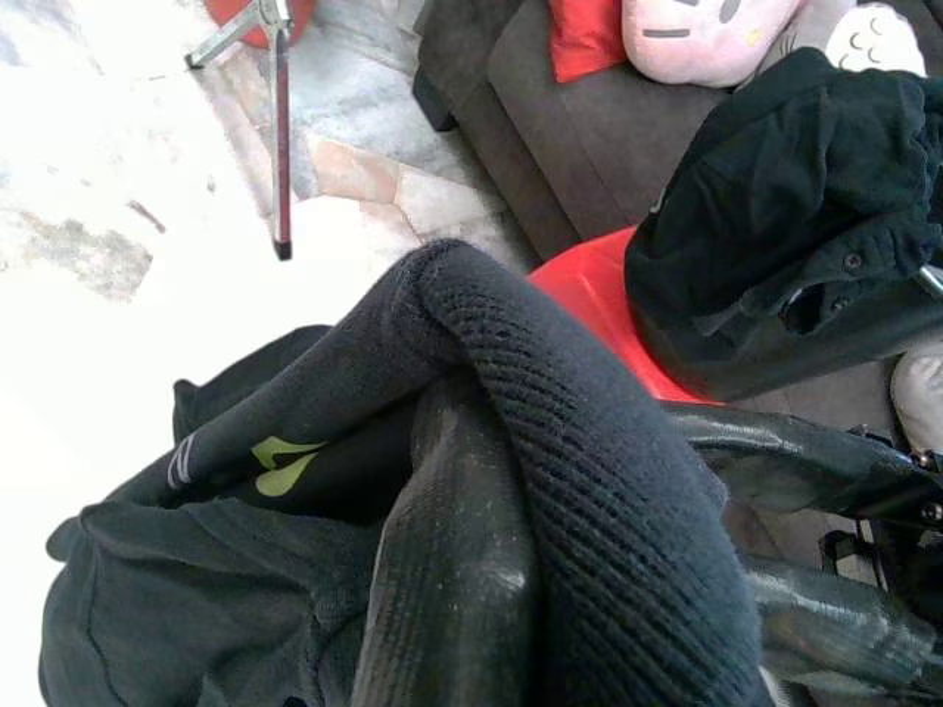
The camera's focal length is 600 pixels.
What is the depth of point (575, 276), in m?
0.73
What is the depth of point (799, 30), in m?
0.95
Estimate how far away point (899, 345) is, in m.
0.56
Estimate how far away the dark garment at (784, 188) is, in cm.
50.6
